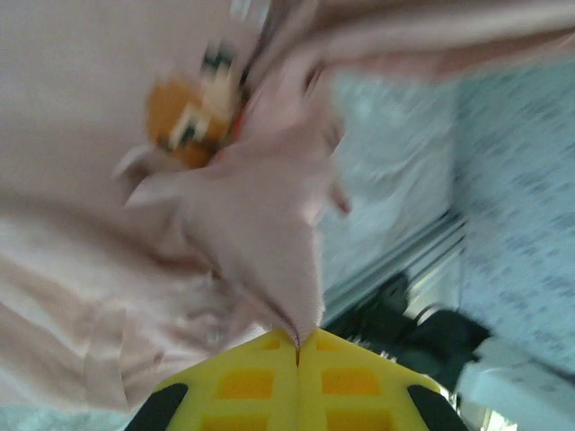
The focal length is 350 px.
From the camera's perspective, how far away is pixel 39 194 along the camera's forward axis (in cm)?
21.3

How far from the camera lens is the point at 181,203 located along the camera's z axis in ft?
0.766

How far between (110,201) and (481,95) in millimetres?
584

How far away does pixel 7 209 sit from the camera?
0.668 ft

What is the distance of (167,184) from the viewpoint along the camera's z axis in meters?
0.237

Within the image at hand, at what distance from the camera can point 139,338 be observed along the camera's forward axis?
0.908 feet

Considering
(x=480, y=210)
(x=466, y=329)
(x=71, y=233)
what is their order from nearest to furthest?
(x=71, y=233), (x=466, y=329), (x=480, y=210)

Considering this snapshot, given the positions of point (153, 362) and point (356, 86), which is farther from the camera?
point (356, 86)

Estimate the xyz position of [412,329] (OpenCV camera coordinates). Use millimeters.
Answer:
(146, 137, 424)

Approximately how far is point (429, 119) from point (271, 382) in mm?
501

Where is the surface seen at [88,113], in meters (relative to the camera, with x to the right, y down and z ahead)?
(-0.129, -0.065, 0.221)

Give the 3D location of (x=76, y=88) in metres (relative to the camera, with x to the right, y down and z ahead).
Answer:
(-0.131, -0.078, 0.213)

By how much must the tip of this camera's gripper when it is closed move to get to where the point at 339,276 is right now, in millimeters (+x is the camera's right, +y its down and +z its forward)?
(57, 39, 342)

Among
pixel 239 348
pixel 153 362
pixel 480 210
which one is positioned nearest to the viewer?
pixel 239 348

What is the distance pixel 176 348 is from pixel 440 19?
1.015 ft

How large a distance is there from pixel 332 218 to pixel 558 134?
38.9 centimetres

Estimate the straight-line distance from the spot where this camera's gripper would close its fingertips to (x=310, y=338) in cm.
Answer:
1.1

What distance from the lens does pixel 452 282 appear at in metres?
0.690

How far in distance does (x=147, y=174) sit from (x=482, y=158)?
1.854 ft

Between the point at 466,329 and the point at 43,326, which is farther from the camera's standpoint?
the point at 466,329

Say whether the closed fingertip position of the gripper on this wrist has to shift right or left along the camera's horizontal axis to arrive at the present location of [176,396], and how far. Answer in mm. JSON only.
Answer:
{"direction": "left", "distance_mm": 21}

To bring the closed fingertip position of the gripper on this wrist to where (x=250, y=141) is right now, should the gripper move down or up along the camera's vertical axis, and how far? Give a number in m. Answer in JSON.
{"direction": "up", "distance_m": 0.090}

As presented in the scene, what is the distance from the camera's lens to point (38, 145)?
0.679 feet

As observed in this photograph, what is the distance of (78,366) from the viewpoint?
0.250 metres

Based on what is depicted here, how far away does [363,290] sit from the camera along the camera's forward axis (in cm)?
47.7

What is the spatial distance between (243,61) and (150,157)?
0.331 feet

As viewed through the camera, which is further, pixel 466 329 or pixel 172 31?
pixel 466 329
